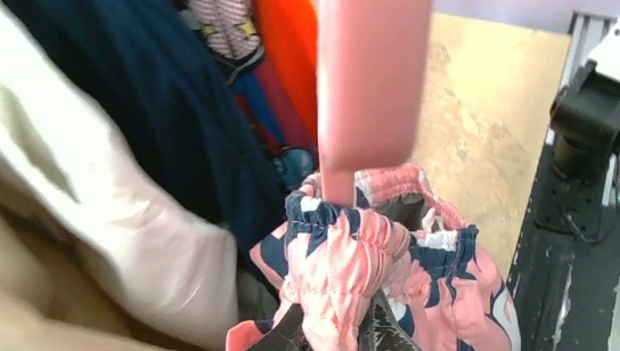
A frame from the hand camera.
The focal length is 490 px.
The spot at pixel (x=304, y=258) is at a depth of 11 cm.
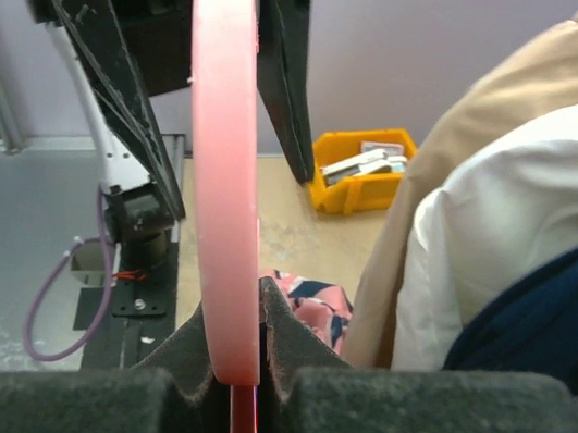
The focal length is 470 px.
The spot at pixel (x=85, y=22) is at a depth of 18 cm.
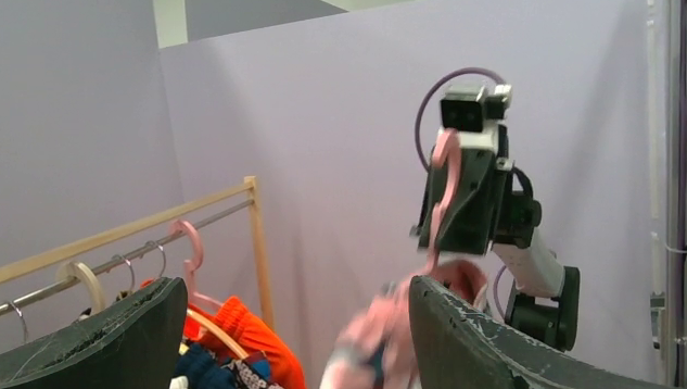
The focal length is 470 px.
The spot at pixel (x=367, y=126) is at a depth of 105 cm.
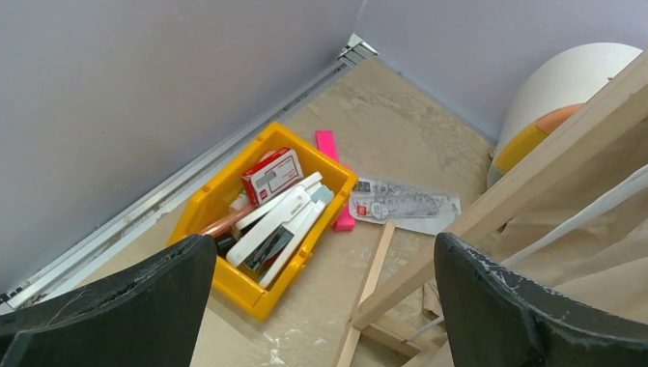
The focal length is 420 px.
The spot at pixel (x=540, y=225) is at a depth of 36 cm.
